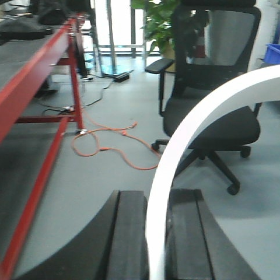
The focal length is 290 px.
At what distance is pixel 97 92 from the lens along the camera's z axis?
2912 mm

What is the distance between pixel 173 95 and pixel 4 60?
1.096m

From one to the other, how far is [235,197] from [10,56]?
1.302 metres

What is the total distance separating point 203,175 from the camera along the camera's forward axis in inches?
68.83

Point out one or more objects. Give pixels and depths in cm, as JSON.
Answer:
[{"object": "white curved PVC pipe", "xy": [205, 111], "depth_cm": 11.4}]

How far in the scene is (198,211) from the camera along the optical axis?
89mm

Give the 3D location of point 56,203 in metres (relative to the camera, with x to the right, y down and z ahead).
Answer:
(-0.431, 0.331, 1.541)

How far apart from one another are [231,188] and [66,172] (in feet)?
3.106

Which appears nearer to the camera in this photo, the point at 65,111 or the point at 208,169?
the point at 208,169

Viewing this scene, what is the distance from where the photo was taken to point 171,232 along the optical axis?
8.2 cm

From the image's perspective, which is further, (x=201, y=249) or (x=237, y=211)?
(x=237, y=211)

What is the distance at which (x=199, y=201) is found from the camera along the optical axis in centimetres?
9.4

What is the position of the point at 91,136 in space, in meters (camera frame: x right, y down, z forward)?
(-0.330, -0.027, 1.997)

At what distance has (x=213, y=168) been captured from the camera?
1.797m

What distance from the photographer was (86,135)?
199.7 centimetres

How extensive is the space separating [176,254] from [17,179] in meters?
1.791

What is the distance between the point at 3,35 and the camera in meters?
1.223

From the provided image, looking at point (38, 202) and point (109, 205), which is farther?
point (38, 202)
